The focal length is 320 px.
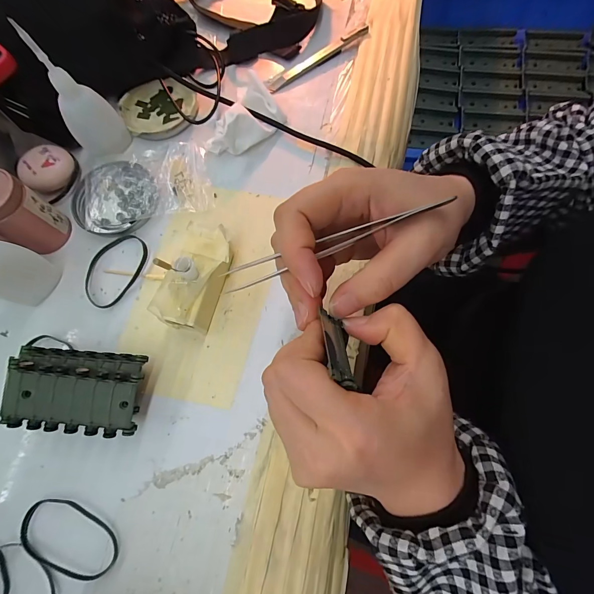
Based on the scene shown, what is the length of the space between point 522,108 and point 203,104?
503mm

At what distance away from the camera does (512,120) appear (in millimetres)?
514

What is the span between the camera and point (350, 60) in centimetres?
35.5

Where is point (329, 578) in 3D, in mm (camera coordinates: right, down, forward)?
(21, 187, 213)

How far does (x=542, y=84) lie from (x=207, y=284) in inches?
25.48

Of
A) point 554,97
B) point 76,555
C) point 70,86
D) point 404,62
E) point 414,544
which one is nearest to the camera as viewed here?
point 414,544

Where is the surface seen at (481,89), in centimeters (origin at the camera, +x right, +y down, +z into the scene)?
(31.0, -35.0, 54.0)

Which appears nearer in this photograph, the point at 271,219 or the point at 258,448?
the point at 258,448

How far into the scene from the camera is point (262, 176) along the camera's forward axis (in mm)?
316

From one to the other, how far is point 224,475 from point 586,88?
0.75 meters

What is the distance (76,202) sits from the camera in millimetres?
308

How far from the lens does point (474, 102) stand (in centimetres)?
53.3

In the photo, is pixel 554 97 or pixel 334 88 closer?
pixel 334 88

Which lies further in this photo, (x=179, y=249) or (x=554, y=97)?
(x=554, y=97)

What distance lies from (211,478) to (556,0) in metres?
0.84

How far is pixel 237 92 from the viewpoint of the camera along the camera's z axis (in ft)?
1.14

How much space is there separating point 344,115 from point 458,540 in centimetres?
34.5

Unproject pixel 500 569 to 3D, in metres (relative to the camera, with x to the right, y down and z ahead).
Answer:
(0.099, 0.132, 0.156)

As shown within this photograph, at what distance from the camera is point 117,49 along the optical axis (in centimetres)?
31.4

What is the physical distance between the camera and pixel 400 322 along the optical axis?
15.8 centimetres

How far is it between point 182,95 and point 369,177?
29.1 centimetres

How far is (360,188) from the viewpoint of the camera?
0.16m

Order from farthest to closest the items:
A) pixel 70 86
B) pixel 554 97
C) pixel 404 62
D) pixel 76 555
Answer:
pixel 554 97 > pixel 404 62 > pixel 70 86 > pixel 76 555
